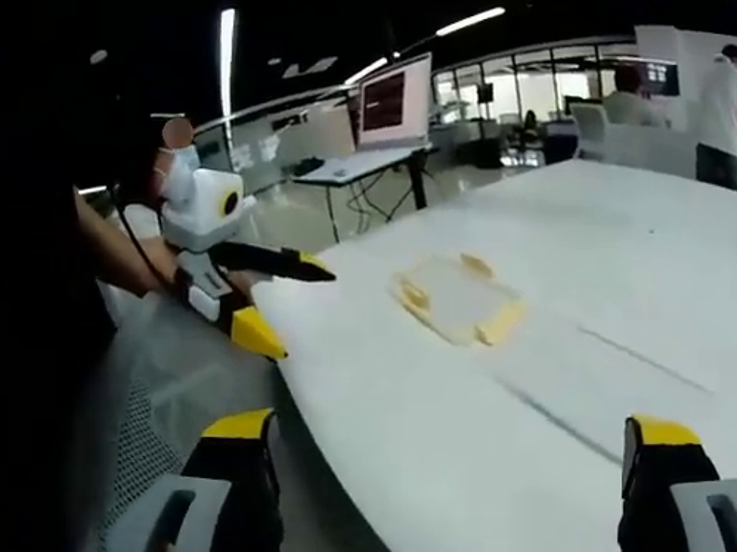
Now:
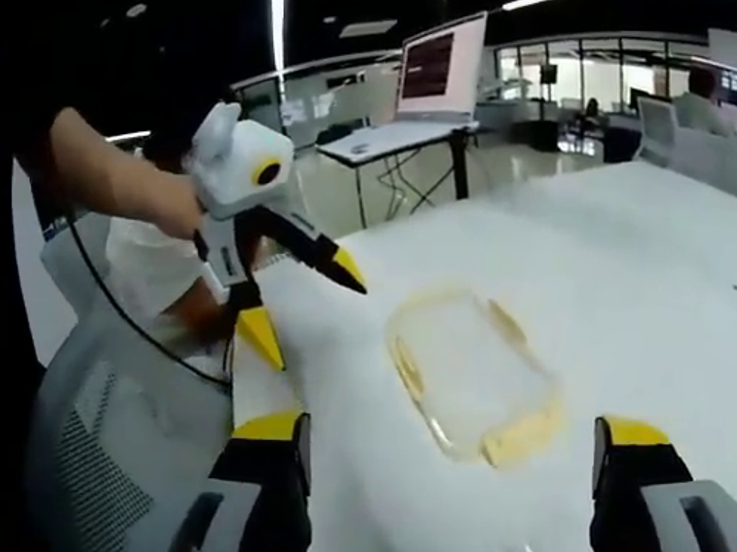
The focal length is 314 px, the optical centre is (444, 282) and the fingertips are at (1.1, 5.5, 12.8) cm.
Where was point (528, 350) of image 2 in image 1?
[496, 282]
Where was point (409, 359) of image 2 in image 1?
[416, 290]
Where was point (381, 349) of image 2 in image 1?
[385, 304]
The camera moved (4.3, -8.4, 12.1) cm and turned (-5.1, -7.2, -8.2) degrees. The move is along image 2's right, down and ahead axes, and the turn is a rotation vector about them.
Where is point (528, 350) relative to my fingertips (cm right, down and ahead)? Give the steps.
In image 1: (496, 282)
Lens distortion: small
Corrected for the turn = (496, 282) rotated by (5.1, 7.2, 8.2) degrees = (539, 264)
Shift in y = 264 - 350 = -86 px
Pixels from centre = 264 - 282 = -18 px
Depth = (focal length * move down - pixels from centre * move ahead) / shift = (314 * (-8.4) - (-18) * 12.1) / (-86) = (-2637.6 - (-217.8)) / (-86) = -2419.8 / (-86) = 28.1 cm
Right of the camera ~ 7.7 cm
Down from the camera ~ 6.3 cm
From the fingertips = (right, down, depth) - fingertips = (7.7, 6.3, 28.1) - (1.1, 5.5, 12.8) = (6.6, 0.8, 15.3) cm
If I closed now, would that point be between the fingertips? no
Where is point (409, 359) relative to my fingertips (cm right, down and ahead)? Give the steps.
In image 1: (416, 290)
Lens distortion: small
Corrected for the turn = (416, 290) rotated by (5.1, 7.2, 8.2) degrees = (457, 261)
Shift in y = 261 - 359 = -98 px
Pixels from centre = 261 - 282 = -21 px
Depth = (focal length * move down - pixels from centre * move ahead) / shift = (314 * (-8.4) - (-21) * 12.1) / (-98) = (-2637.6 - (-254.1)) / (-98) = -2383.5 / (-98) = 24.3 cm
Right of the camera = (x - centre x) * depth / focal length = (409 - 444) * 24.3 / 314 = -2.7 cm
Down from the camera = (y - centre y) * depth / focal length = (359 - 282) * 24.3 / 314 = 6.0 cm
From the fingertips = (right, down, depth) - fingertips = (-2.7, 6.0, 24.3) - (1.1, 5.5, 12.8) = (-3.8, 0.5, 11.5) cm
If I closed now, would that point be between the fingertips? no
